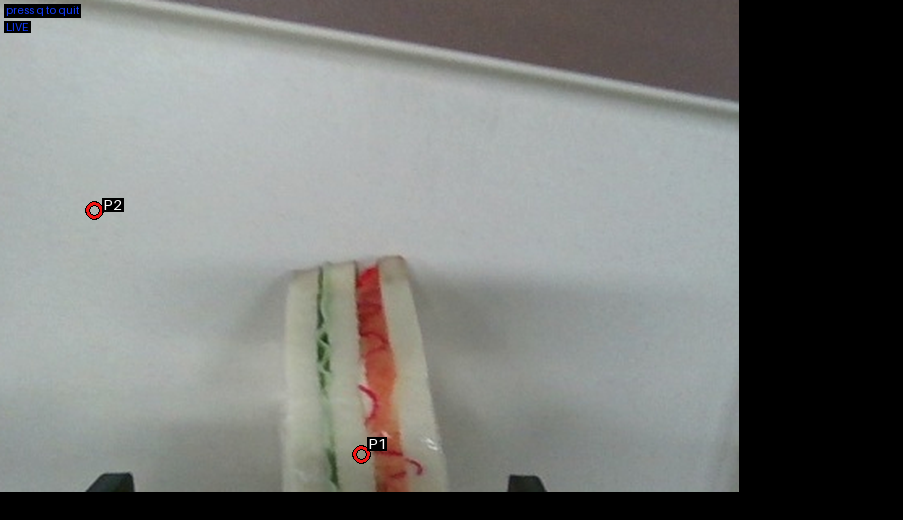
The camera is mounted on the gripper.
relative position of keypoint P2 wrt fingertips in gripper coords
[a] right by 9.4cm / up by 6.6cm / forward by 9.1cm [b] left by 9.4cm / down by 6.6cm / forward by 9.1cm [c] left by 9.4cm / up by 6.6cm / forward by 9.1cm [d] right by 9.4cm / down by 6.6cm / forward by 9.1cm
[c]

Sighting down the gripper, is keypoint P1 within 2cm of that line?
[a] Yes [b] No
[a]

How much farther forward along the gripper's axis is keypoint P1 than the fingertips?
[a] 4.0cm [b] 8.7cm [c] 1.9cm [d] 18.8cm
[c]

